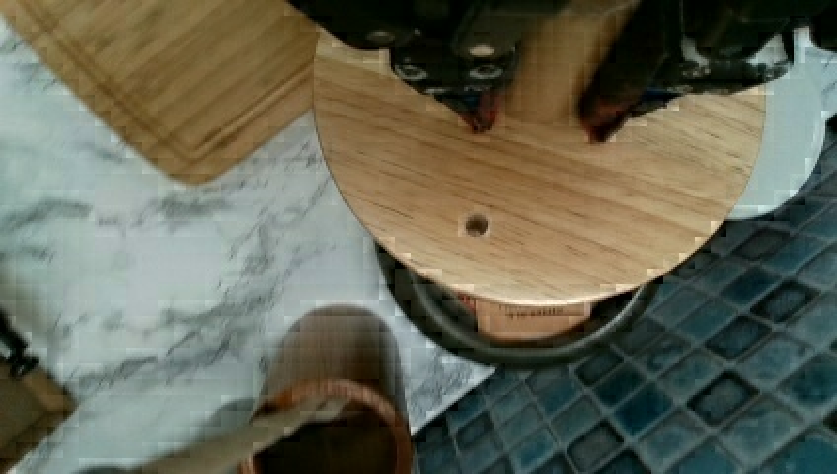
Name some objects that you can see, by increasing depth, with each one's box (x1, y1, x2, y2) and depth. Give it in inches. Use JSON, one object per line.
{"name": "dark round pot", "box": [377, 247, 659, 369], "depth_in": 12.5}
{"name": "brown cardboard box", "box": [460, 296, 592, 342], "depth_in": 13.1}
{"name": "brown cup", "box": [239, 306, 413, 474], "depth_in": 13.9}
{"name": "white plate", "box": [728, 28, 825, 219], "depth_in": 15.1}
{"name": "wooden cutting board", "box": [0, 0, 316, 184], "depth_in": 15.7}
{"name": "wooden cutting board", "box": [0, 357, 75, 472], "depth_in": 16.2}

